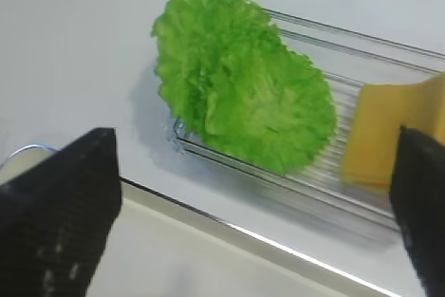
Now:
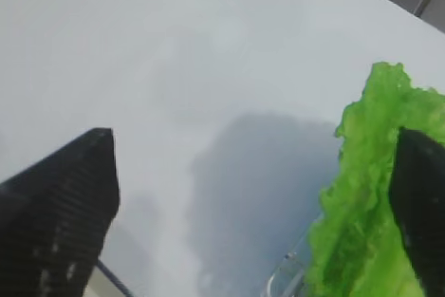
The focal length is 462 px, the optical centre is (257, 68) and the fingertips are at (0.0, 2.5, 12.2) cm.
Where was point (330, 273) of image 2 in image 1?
[193, 112]
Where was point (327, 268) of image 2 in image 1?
[190, 110]
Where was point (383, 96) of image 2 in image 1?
[189, 7]
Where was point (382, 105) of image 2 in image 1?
[189, 13]
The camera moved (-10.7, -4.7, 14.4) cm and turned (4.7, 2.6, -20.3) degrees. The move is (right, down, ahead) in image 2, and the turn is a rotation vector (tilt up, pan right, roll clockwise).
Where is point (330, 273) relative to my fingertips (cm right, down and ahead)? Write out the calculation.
In image 1: (193, 112)
Lens distortion: small
Without the rotation = (193, 112) rotated by (-4.7, -2.6, 20.3) degrees = (153, 121)
Shift in x = 153 - 330 = -177 px
Pixels from centre = 153 - 257 = -104 px
Depth = (focal length * move right - pixels from centre * move ahead) / shift = (462 * (-10.7) - (-104) * 14.4) / (-177) = (-4943.4 - (-1497.6)) / (-177) = -3445.8 / (-177) = 19.5 cm
Right of the camera = (x - centre x) * depth / focal length = (330 - 257) * 19.5 / 462 = 3.1 cm
Down from the camera = (y - centre y) * depth / focal length = (273 - 68) * 19.5 / 462 = 8.7 cm
Offset = (right, down, depth) - fingertips = (3.1, 8.7, 19.5) - (0.0, 2.5, 12.2) = (3.1, 6.2, 7.3) cm
Between the fingers? no
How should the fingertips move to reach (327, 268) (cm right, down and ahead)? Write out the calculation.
In image 1: (190, 110)
Lens distortion: small
Without the rotation = (190, 110) rotated by (-4.7, -2.6, 20.3) degrees = (151, 118)
Shift in x = 151 - 327 = -176 px
Pixels from centre = 151 - 257 = -106 px
Depth = (focal length * move right - pixels from centre * move ahead) / shift = (462 * (-10.7) - (-106) * 14.4) / (-176) = (-4943.4 - (-1526.4)) / (-176) = -3417 / (-176) = 19.4 cm
Right of the camera = (x - centre x) * depth / focal length = (327 - 257) * 19.4 / 462 = 2.9 cm
Down from the camera = (y - centre y) * depth / focal length = (268 - 68) * 19.4 / 462 = 8.4 cm
Offset = (right, down, depth) - fingertips = (2.9, 8.4, 19.4) - (0.0, 2.5, 12.2) = (2.9, 5.9, 7.2) cm
Between the fingers? no
